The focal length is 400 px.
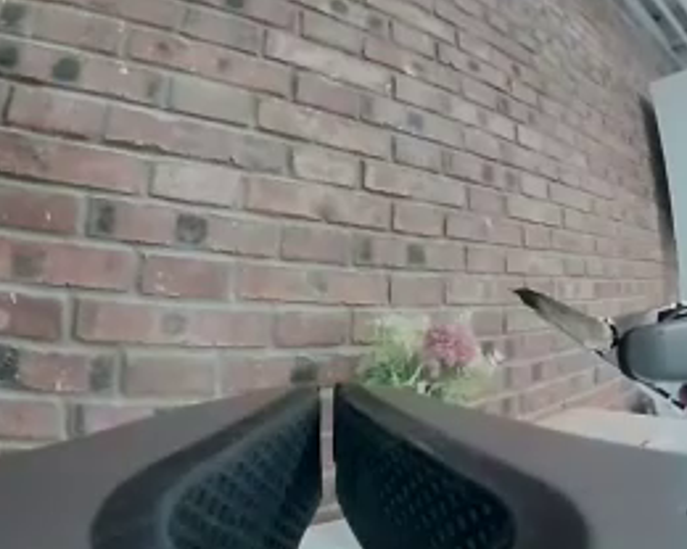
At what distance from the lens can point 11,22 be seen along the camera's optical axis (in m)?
0.347

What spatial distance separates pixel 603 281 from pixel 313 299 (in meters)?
0.978

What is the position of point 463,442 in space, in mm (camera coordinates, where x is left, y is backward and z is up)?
(-24, -77, -34)

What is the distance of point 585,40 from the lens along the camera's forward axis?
1.203m

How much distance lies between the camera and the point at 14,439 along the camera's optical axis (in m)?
0.379

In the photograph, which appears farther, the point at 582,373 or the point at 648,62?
the point at 648,62

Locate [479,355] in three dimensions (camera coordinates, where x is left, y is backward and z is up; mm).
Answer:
(-175, -514, -107)

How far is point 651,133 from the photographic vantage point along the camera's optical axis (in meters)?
1.524

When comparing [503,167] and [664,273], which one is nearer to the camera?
[503,167]

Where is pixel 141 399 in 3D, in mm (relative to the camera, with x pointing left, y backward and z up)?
(242, -458, -160)

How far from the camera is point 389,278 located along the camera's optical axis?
0.661 m

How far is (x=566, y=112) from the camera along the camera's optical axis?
1043mm

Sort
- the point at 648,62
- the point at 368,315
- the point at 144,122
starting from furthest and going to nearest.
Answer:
the point at 648,62, the point at 368,315, the point at 144,122

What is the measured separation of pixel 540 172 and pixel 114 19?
96.3cm

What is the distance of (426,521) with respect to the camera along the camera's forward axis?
76 mm

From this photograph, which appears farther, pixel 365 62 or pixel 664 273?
pixel 664 273

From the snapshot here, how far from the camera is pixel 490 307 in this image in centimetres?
79.9

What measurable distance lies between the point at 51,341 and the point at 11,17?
41.5cm

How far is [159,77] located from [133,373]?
384mm

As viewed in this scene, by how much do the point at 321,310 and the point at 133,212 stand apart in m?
0.292

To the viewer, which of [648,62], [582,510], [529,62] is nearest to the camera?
[582,510]

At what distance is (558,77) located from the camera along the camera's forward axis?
1.041 metres

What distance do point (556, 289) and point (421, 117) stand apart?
0.561 meters
